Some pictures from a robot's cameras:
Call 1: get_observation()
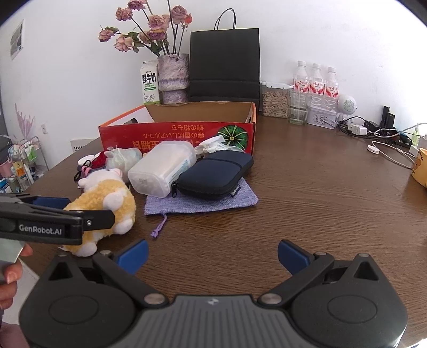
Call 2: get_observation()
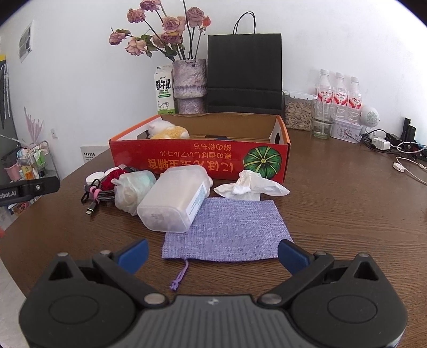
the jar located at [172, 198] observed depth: 22 centimeters
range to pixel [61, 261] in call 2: 7 centimeters
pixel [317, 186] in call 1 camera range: 29 centimeters
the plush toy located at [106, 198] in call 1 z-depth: 18 centimeters
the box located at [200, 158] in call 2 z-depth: 32 centimeters
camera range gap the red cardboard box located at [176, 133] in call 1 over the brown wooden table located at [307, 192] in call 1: 8 centimeters
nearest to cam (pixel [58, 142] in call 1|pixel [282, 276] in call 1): Pixel [282, 276] in call 1
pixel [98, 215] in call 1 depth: 16 centimeters
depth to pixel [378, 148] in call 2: 49 centimeters
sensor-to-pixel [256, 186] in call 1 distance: 29 centimeters
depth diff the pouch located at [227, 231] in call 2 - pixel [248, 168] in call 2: -9 centimeters
